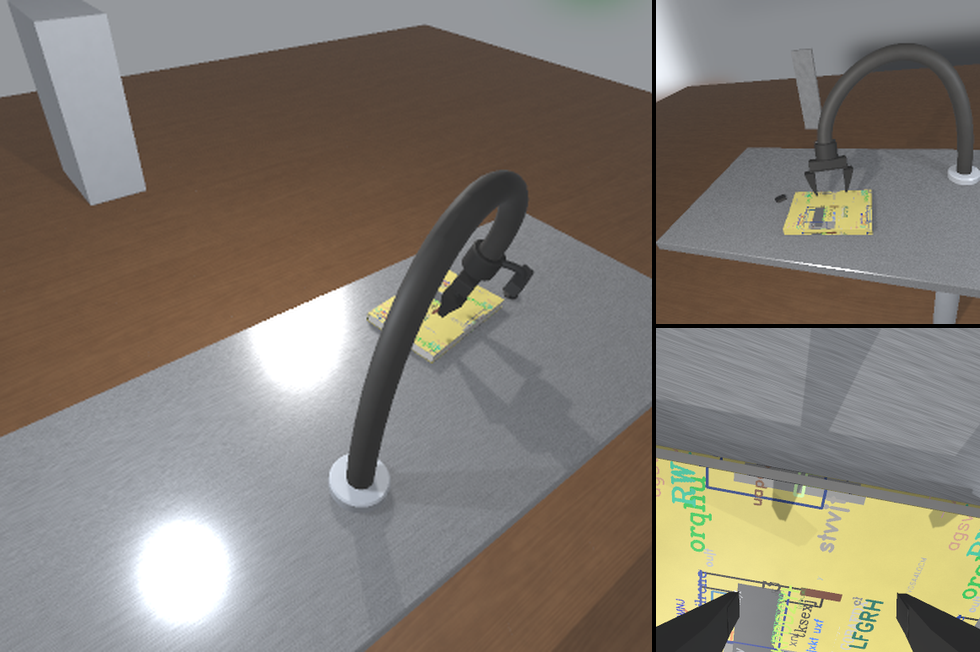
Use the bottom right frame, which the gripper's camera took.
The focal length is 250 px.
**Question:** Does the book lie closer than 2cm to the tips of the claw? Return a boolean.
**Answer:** false

